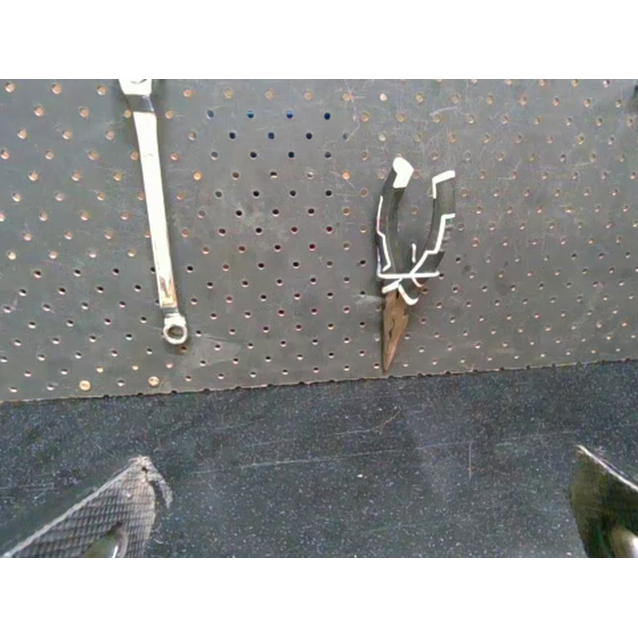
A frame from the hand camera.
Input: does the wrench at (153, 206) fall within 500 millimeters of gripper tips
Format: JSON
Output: {"value": true}
